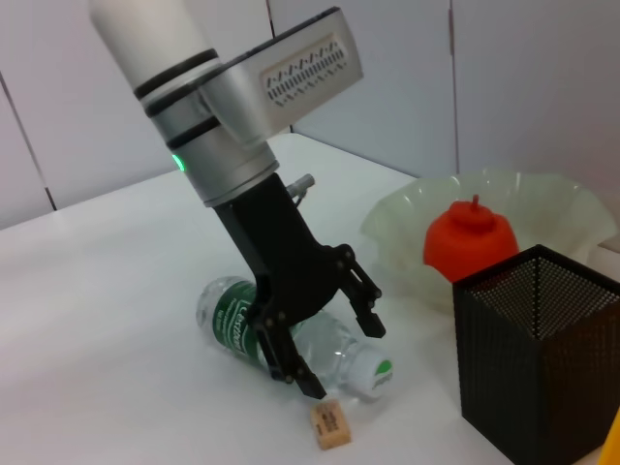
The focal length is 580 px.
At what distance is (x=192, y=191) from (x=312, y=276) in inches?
19.86

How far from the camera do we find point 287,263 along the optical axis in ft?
1.224

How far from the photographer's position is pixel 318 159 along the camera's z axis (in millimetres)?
888

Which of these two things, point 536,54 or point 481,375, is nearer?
point 481,375

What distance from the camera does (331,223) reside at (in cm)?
69.6

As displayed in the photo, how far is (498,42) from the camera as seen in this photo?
573mm

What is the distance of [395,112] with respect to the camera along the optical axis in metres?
0.756

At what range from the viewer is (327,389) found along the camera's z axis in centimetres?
44.9

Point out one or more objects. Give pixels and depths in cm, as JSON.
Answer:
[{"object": "pale fruit plate", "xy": [407, 218], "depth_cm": 59.5}, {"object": "orange", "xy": [470, 243], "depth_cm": 51.4}]

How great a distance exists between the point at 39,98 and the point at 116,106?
103mm

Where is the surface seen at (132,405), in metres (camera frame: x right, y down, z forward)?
(-0.146, 0.136, 0.468)

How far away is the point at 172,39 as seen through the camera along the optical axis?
32.8 cm

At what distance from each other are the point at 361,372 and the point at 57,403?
259mm

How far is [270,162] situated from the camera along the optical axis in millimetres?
361

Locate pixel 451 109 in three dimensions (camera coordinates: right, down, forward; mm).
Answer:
(153, -140, 666)

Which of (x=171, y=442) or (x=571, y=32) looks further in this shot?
(x=571, y=32)

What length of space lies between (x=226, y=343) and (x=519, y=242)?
308mm

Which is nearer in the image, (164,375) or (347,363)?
(347,363)
